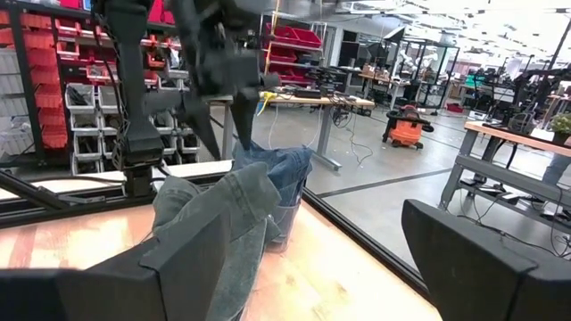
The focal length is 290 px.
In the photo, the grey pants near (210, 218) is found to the left of the gripper.
